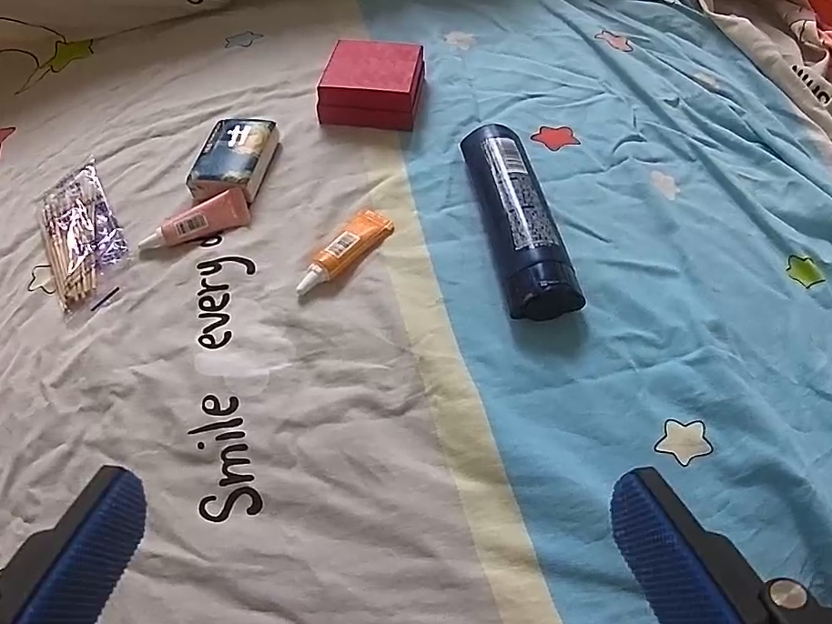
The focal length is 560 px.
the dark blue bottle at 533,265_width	39 mm
